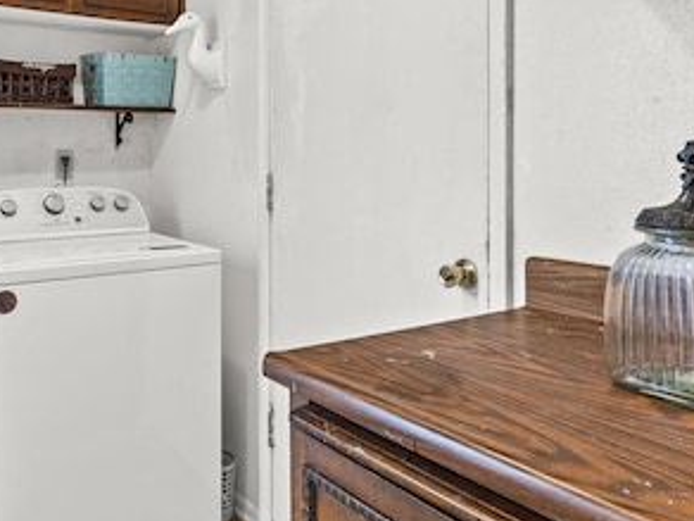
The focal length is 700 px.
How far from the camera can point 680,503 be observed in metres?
0.66

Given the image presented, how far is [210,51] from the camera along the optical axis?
2.32m

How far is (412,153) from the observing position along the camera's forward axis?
173 centimetres

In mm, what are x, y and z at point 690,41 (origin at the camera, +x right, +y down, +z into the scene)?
(555, -365, 1201)

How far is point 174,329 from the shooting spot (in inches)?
82.3

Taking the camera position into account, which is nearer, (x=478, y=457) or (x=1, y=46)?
(x=478, y=457)

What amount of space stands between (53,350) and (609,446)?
1.52 m

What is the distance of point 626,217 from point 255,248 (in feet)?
4.03

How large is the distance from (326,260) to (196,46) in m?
0.93

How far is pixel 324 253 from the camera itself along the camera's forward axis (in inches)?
79.8

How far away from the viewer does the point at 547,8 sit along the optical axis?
1.40 m

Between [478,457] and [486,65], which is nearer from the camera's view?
[478,457]

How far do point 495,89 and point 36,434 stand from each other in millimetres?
1465

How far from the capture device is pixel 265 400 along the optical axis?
7.59ft

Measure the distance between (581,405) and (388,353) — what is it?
0.91 ft

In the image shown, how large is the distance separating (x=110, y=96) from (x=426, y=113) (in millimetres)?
1286

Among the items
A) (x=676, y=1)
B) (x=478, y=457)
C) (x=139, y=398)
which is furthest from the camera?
(x=139, y=398)

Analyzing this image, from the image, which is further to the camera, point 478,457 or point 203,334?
point 203,334

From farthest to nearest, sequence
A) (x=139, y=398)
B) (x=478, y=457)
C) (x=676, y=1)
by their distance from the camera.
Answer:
(x=139, y=398) → (x=676, y=1) → (x=478, y=457)

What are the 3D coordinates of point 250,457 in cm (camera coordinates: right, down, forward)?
(-34, 65, 241)

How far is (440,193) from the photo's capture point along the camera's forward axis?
167cm

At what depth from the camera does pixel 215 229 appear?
245 centimetres

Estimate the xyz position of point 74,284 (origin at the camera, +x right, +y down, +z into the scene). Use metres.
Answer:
(-0.76, 0.06, 1.87)
